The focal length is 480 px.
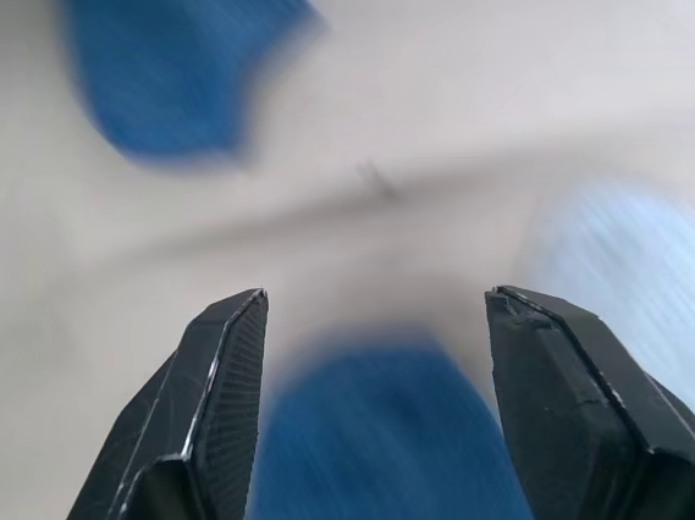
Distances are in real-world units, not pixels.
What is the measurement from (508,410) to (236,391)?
0.158 feet

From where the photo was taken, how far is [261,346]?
9.6 centimetres

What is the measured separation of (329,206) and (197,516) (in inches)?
4.57

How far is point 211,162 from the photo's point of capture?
162 millimetres

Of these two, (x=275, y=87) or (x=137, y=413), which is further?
(x=275, y=87)

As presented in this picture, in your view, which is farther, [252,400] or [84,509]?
[252,400]

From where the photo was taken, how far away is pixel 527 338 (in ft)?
0.257

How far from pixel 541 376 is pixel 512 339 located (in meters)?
0.012

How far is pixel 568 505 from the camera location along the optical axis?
67 millimetres

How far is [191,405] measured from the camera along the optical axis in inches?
2.48

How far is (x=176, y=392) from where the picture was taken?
6.5 cm

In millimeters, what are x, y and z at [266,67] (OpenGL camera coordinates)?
(-30, 71, -174)

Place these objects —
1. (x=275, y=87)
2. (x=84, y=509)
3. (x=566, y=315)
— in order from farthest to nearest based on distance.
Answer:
1. (x=275, y=87)
2. (x=566, y=315)
3. (x=84, y=509)

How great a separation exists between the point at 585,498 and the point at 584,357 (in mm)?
18

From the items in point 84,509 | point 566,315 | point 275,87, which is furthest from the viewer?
point 275,87

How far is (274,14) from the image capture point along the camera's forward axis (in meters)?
0.178

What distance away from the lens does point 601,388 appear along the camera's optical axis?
0.065 meters

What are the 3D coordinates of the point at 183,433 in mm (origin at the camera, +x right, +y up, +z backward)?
(-21, -22, -60)

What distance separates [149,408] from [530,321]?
59 millimetres

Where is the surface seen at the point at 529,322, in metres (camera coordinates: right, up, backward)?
(0.030, -0.010, -0.079)

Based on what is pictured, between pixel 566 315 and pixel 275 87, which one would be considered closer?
pixel 566 315

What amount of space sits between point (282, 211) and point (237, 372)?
0.306 feet

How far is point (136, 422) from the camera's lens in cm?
6.2
